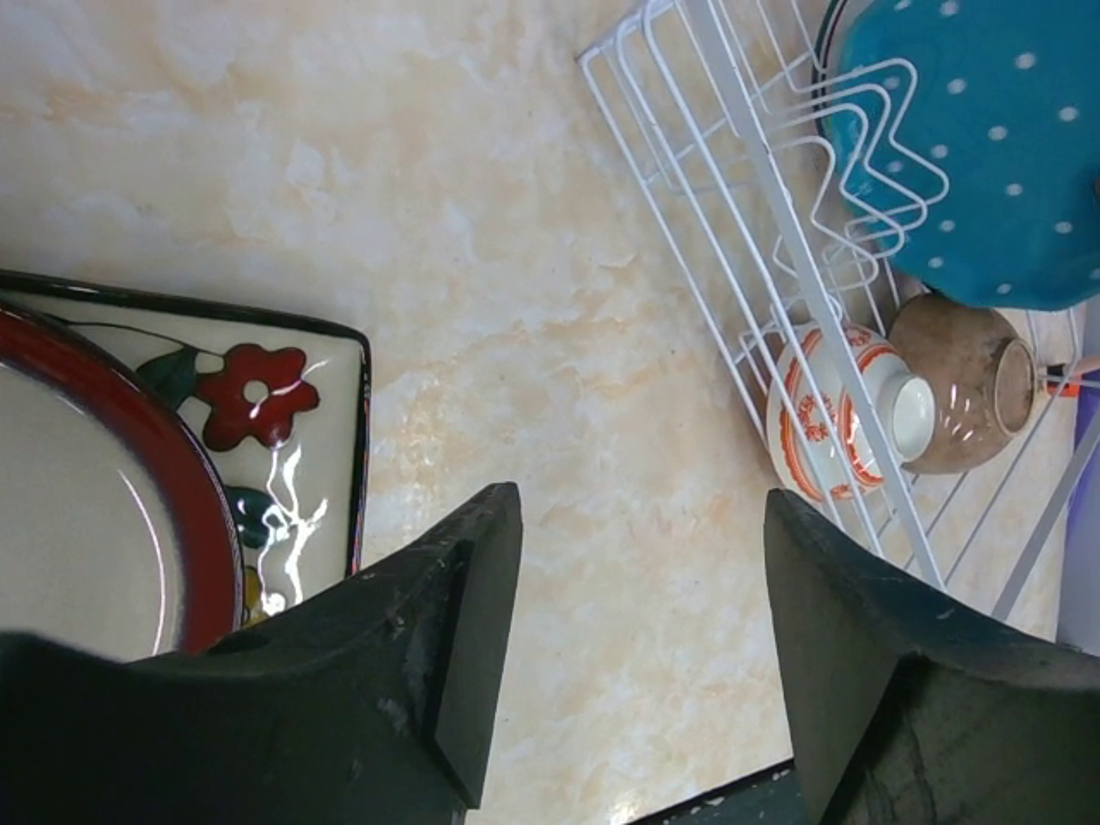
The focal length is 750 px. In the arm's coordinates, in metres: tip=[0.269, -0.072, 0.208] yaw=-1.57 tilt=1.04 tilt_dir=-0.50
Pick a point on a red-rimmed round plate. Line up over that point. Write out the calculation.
Red-rimmed round plate: pixel (66, 533)
Where the gripper would land: (346, 457)
Error right in the picture ≈ -0.087 m
Error up in the picture ≈ -0.020 m
Picture right, in the arm's axes = (cos(yaw), sin(yaw)) = (cos(-1.57), sin(-1.57)) = (0.001, -1.000)
Picture up, in the arm's axes = (-sin(yaw), cos(yaw)) = (1.000, 0.001)
Move = error right × picture right + error up × picture up = -0.087 × (0.001, -1.000) + (-0.020) × (1.000, 0.001) = (-0.020, 0.087) m
Goal = tip + move = (0.269, -0.072) + (-0.020, 0.087) = (0.249, 0.015) m
Distance to move = √((-0.020)² + 0.087²) = 0.089 m
Lined up to begin with (within 0.02 m)? 0.089 ≥ 0.02, so no
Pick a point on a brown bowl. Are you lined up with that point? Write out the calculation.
Brown bowl: pixel (956, 342)
Where the gripper would land: (346, 457)
Error right in the picture ≈ 0.364 m
Error up in the picture ≈ 0.061 m
Picture right, in the arm's axes = (cos(yaw), sin(yaw)) = (cos(-1.57), sin(-1.57)) = (0.001, -1.000)
Picture up, in the arm's axes = (-sin(yaw), cos(yaw)) = (1.000, 0.001)
Move = error right × picture right + error up × picture up = 0.364 × (0.001, -1.000) + 0.061 × (1.000, 0.001) = (0.061, -0.364) m
Goal = tip + move = (0.269, -0.072) + (0.061, -0.364) = (0.330, -0.436) m
Distance to move = √(0.061² + (-0.364)²) = 0.369 m
Lined up (within 0.02 m)? 0.369 ≥ 0.02, so no
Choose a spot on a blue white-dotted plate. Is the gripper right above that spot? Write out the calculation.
Blue white-dotted plate: pixel (1063, 93)
Where the gripper would land: (346, 457)
Error right in the picture ≈ 0.306 m
Error up in the picture ≈ 0.178 m
Picture right, in the arm's axes = (cos(yaw), sin(yaw)) = (cos(-1.57), sin(-1.57)) = (0.001, -1.000)
Picture up, in the arm's axes = (-sin(yaw), cos(yaw)) = (1.000, 0.001)
Move = error right × picture right + error up × picture up = 0.306 × (0.001, -1.000) + 0.178 × (1.000, 0.001) = (0.178, -0.306) m
Goal = tip + move = (0.269, -0.072) + (0.178, -0.306) = (0.447, -0.378) m
Distance to move = √(0.178² + (-0.306)²) = 0.354 m
Lined up (within 0.02 m)? 0.354 ≥ 0.02, so no
